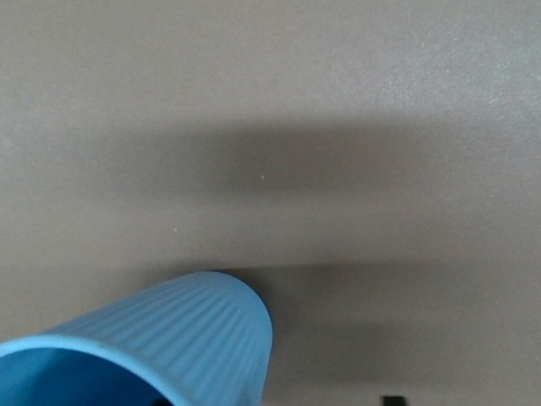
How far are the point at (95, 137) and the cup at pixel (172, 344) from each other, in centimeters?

Straight line: 13.3 cm.

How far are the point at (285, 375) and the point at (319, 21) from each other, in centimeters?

Straight line: 15.7 cm.

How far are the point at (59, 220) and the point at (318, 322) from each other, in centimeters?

Straight line: 13.1 cm.

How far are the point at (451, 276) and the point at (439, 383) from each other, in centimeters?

Straight line: 5.0 cm.

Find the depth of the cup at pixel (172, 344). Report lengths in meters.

About 0.135 m.

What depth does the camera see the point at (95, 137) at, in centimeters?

Roughly 23.7 cm from the viewpoint.

